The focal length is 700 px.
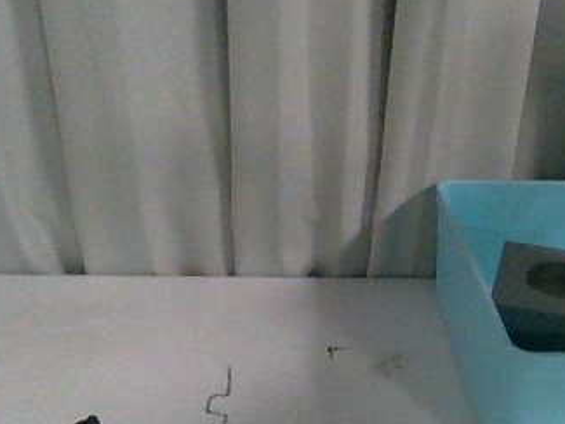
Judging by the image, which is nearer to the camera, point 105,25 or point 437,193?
point 105,25

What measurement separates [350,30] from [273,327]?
236 mm

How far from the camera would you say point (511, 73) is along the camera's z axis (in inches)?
20.78

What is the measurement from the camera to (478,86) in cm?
52.9

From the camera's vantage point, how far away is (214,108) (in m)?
0.554

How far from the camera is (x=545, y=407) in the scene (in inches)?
14.81

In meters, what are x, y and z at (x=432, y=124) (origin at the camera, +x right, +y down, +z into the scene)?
(0.115, -0.067, 0.540)

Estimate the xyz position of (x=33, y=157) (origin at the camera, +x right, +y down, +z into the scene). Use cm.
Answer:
(-20.4, -4.4, 58.4)

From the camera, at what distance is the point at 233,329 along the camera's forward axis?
1.837 feet

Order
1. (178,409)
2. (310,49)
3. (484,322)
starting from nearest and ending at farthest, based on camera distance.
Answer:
1. (484,322)
2. (178,409)
3. (310,49)

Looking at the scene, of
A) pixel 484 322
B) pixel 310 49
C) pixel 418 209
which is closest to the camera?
pixel 484 322

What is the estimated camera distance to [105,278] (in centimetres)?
63.1

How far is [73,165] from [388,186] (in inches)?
10.10

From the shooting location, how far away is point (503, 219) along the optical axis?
57.8cm

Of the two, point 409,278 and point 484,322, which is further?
point 409,278

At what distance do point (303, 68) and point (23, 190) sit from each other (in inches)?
10.14

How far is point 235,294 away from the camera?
1.986 feet

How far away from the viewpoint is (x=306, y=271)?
63.1 cm

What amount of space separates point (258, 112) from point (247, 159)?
0.041 m

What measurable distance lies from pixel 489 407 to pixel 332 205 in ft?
0.753

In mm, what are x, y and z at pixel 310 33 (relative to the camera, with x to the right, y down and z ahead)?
(21, -128, 518)

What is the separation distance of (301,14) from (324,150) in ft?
0.358

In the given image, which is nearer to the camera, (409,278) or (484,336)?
(484,336)
